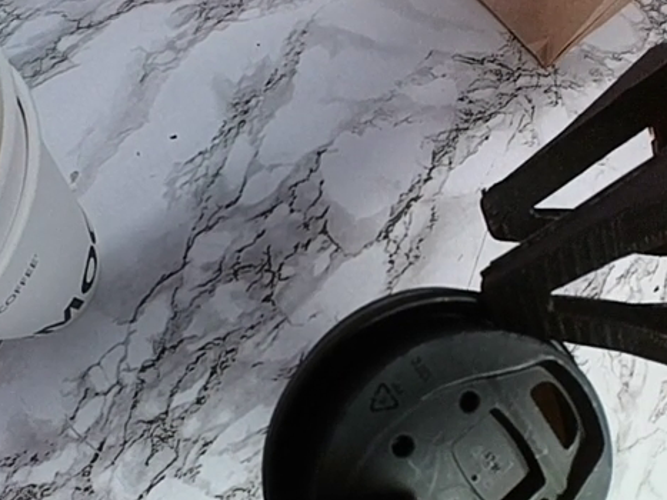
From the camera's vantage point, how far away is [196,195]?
8.63 inches

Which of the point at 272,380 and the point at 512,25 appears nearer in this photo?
the point at 272,380

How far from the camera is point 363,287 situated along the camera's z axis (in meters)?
0.224

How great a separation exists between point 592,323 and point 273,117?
184mm

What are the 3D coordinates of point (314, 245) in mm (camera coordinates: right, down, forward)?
(-9, -2, 224)

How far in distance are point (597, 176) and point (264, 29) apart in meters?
0.218

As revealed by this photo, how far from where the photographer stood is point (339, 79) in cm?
24.9

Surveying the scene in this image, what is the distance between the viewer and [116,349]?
0.196 m

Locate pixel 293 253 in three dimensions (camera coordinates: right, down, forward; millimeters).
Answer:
(-18, 2, 221)

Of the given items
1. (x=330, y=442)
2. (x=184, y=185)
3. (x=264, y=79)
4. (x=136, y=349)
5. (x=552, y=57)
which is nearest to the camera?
(x=330, y=442)

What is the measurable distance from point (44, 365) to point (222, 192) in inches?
4.55

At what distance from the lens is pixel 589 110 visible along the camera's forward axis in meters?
0.120

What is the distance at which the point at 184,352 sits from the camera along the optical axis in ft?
0.662

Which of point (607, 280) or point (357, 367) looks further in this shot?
point (607, 280)

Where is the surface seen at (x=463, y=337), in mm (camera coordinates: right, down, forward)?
(28, 19, 99)

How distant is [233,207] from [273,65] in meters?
0.083

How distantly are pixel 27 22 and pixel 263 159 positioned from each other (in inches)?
6.76

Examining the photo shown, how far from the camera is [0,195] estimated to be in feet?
0.275

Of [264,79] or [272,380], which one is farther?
[264,79]

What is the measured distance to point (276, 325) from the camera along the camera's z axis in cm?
21.2

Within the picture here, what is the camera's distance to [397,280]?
22.8 cm

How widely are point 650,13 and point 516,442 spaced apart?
425 millimetres

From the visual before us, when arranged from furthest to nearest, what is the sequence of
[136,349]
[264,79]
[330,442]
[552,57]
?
[552,57], [264,79], [136,349], [330,442]
